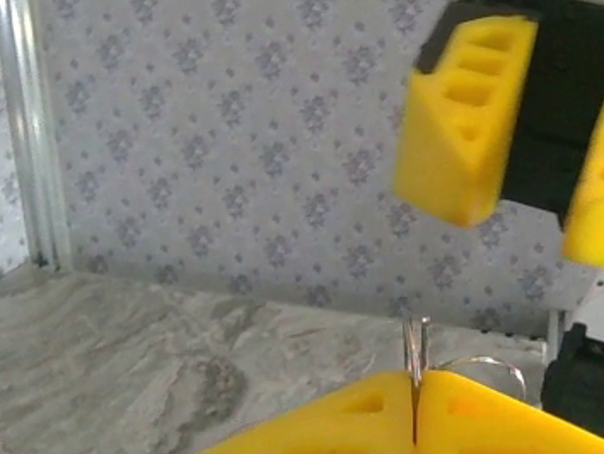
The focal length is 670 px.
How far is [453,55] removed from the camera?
16.4 centimetres

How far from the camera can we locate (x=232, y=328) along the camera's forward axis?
812mm

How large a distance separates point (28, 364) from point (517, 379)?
51.3 cm

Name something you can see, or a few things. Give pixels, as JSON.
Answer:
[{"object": "keyring", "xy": [415, 367]}]

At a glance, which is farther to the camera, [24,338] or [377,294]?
[377,294]

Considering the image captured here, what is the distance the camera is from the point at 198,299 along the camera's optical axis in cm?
88.4

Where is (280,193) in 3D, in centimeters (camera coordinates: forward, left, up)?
(90.5, 2.6, 4.5)

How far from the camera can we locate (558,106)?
0.20 m

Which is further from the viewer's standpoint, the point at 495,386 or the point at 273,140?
the point at 273,140

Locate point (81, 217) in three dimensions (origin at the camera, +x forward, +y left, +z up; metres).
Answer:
(1.043, 0.320, 0.017)

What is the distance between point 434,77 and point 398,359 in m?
0.61

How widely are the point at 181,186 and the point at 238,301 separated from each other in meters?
0.19

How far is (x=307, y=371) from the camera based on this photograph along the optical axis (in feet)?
2.38

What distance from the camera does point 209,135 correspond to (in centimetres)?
91.5

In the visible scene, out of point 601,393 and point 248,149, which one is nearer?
point 601,393

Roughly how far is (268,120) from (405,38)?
211 mm

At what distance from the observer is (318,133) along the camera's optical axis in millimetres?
855

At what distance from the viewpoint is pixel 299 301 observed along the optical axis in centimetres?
95.4
